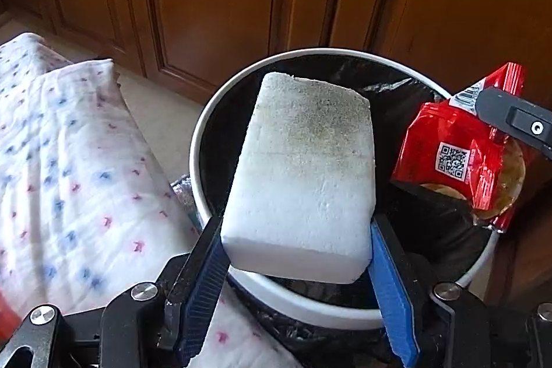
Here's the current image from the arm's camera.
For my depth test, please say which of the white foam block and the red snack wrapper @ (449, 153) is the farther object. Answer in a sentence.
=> Of the pair the white foam block and the red snack wrapper @ (449, 153), the one farther out is the red snack wrapper.
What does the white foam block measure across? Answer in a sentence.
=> The width of the white foam block is 4.9 cm.
